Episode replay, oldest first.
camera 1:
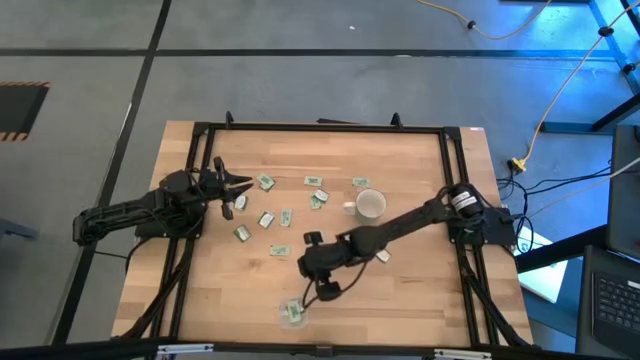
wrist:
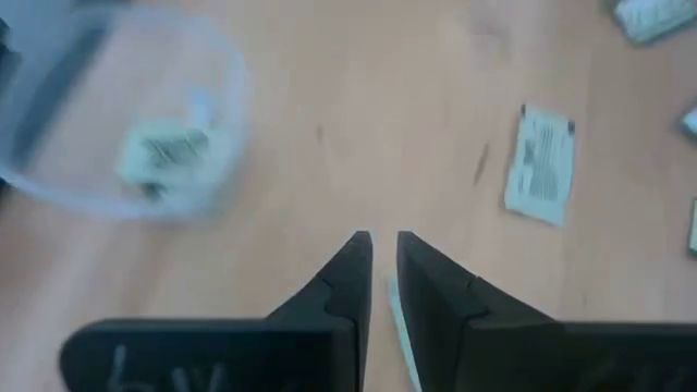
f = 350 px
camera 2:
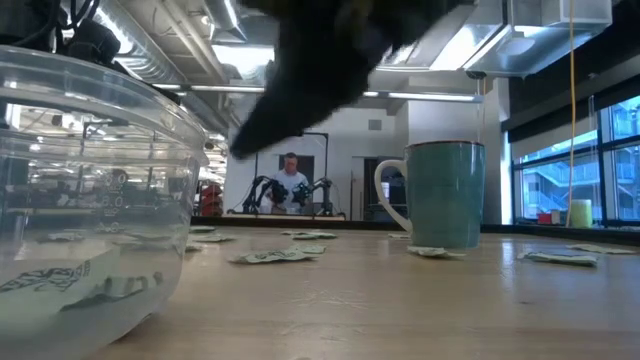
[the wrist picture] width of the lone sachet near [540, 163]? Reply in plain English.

Close to 1.3 inches.

